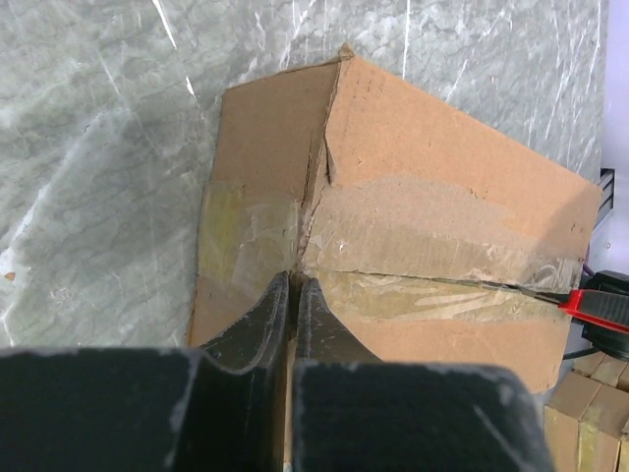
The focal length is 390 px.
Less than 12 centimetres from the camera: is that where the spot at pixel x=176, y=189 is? No
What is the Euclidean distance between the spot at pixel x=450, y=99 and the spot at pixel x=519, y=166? Roughly 151 millimetres.
